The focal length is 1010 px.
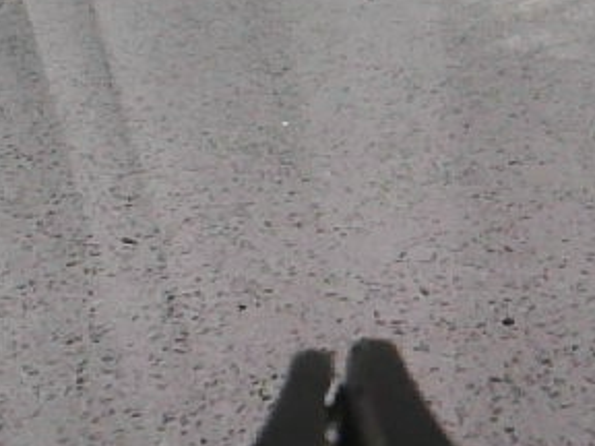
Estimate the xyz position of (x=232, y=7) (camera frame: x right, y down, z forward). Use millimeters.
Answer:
(-35, -116, 543)

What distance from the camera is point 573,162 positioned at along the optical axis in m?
0.35

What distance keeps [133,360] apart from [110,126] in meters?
0.16

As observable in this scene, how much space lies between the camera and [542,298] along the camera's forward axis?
28.3 cm

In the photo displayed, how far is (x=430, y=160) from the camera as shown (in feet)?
1.19

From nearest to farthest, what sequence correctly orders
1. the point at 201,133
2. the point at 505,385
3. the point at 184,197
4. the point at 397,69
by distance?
1. the point at 505,385
2. the point at 184,197
3. the point at 201,133
4. the point at 397,69

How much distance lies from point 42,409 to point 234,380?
0.157 feet

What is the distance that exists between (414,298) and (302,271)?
37 millimetres

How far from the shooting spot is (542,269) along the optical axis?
0.30m

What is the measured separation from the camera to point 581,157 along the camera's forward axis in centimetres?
35.4

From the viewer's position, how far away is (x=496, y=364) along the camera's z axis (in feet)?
0.85

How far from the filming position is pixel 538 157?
358mm

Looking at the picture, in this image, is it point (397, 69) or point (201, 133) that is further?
point (397, 69)

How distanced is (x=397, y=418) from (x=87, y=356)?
19.6 centimetres

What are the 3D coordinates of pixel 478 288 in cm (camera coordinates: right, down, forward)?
(5.2, 1.8, 29.0)

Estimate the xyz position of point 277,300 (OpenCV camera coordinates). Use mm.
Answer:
(-6, 22, 295)

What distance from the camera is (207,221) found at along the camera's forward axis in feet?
1.11

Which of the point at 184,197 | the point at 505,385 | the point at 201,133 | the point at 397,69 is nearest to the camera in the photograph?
the point at 505,385

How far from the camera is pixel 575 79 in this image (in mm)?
416

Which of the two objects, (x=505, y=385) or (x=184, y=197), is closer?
(x=505, y=385)

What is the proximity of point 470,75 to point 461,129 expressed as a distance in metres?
0.06

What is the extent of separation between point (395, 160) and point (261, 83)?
0.332 ft
